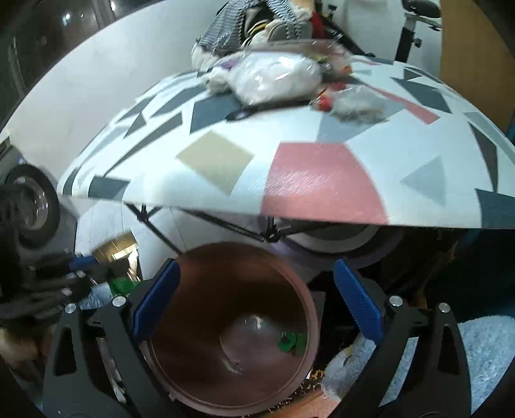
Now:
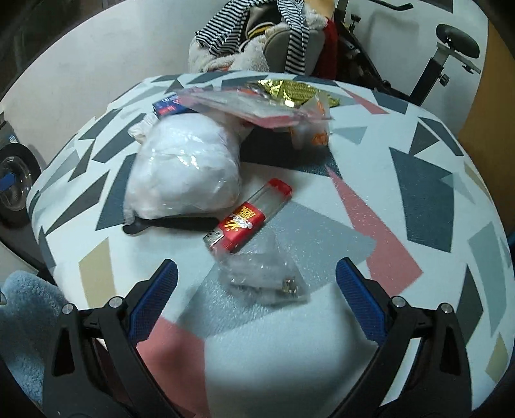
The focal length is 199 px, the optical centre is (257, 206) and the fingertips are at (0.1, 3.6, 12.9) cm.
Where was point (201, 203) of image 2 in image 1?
[304, 81]
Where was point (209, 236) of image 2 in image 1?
[313, 101]
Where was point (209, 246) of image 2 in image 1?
[315, 106]
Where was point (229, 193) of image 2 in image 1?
[317, 77]
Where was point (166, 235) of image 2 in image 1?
[275, 112]
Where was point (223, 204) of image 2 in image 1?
[315, 84]
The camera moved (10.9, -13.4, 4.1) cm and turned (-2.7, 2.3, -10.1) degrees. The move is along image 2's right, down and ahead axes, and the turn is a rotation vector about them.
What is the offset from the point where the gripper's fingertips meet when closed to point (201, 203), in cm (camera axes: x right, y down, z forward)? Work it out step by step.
Match in image 1: (304, 81)
Lens distortion: too large to triangulate
Estimated depth ≈ 13.7 cm
Right of the camera = (x - centre x) · depth / focal length = (201 - 257) · 13.7 / 199 = -3.9 cm
Down from the camera = (y - centre y) · depth / focal length = (203 - 206) · 13.7 / 199 = -0.2 cm
From the fingertips = (right, down, depth) - fingertips = (-3.9, -0.2, 13.7) - (0.1, 3.6, 12.9) = (-4.0, -3.8, 0.8) cm
Between the fingers? no
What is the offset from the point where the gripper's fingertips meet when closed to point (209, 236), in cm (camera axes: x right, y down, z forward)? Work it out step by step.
Match in image 1: (313, 101)
Lens distortion: too large to triangulate
Estimated depth ≈ 14.5 cm
Right of the camera ≈ -3.6 cm
Down from the camera ≈ 2.3 cm
From the fingertips = (right, down, depth) - fingertips = (-3.6, 2.3, 14.5) - (0.1, 3.6, 12.9) = (-3.7, -1.3, 1.6) cm
Between the fingers? no
